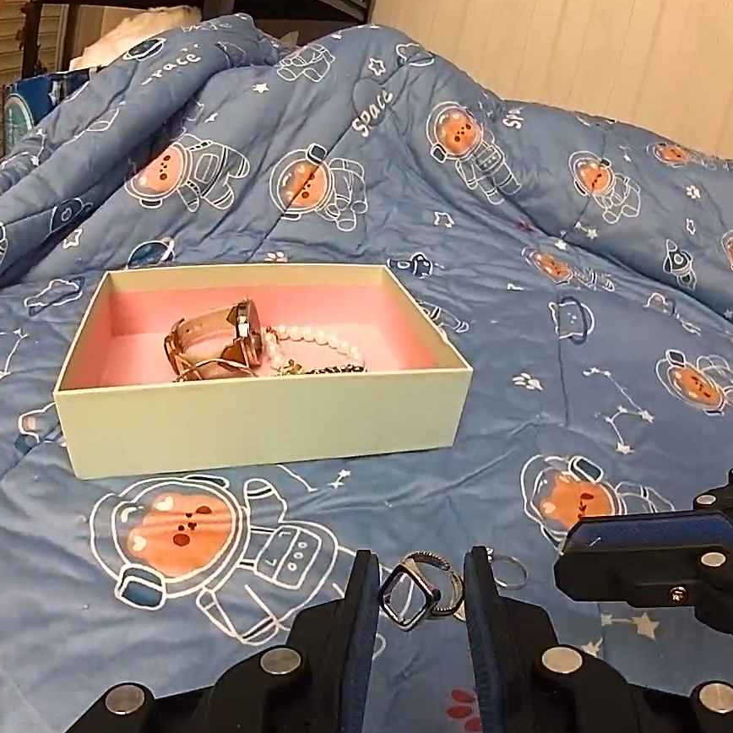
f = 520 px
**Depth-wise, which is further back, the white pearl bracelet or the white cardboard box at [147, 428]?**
the white pearl bracelet

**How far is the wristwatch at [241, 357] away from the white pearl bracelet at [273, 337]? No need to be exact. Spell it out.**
five centimetres

